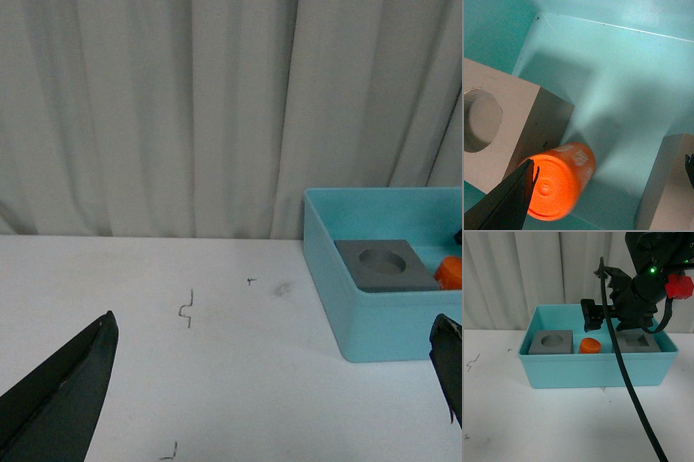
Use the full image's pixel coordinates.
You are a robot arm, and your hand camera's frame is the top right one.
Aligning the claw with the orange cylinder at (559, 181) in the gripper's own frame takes 2.7 cm left and 3.1 cm down.
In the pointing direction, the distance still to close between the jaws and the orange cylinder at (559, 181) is 1.3 cm.
